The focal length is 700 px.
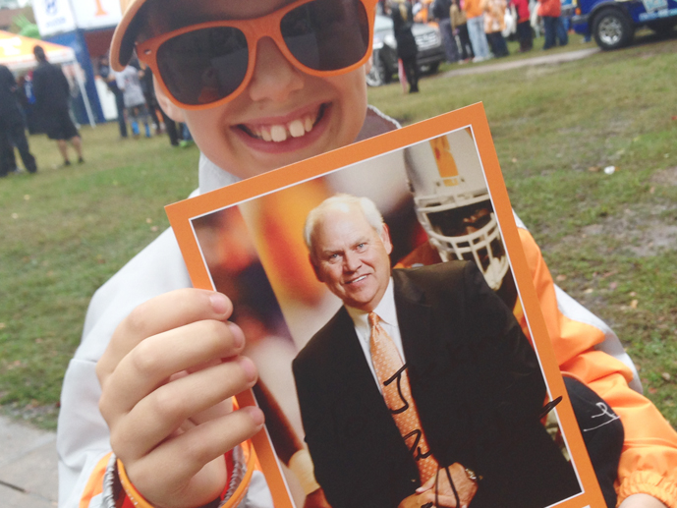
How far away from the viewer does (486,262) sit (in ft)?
2.78

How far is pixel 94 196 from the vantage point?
9.26 metres

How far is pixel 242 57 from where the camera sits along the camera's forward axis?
3.52ft

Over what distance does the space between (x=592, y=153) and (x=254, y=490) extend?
6.07 m

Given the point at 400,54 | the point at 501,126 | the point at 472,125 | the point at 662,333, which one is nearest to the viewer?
the point at 472,125

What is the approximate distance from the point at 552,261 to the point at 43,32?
21.5 m

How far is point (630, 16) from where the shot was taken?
12.3m

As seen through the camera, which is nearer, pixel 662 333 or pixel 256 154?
pixel 256 154

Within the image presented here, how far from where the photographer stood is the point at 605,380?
1.14 m

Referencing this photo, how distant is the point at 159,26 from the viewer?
3.67 feet

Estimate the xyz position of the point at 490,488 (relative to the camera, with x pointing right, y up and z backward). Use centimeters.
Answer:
(18, -28, -84)

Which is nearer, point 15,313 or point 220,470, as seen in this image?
point 220,470

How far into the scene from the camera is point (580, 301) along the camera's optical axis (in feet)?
12.4

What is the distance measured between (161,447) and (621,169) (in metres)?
5.64

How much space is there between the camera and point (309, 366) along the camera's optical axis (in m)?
0.85

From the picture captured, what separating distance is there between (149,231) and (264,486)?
603 centimetres

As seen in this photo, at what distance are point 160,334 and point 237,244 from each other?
5.3 inches

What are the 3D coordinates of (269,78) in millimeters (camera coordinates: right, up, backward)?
(-106, 272, -1094)

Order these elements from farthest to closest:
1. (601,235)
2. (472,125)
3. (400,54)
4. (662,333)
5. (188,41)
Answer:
(400,54) → (601,235) → (662,333) → (188,41) → (472,125)

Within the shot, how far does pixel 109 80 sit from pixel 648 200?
53.1ft

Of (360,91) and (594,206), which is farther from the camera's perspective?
(594,206)

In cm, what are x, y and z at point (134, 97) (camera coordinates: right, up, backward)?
(-447, 342, -1553)

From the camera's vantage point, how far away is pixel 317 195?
0.82 metres
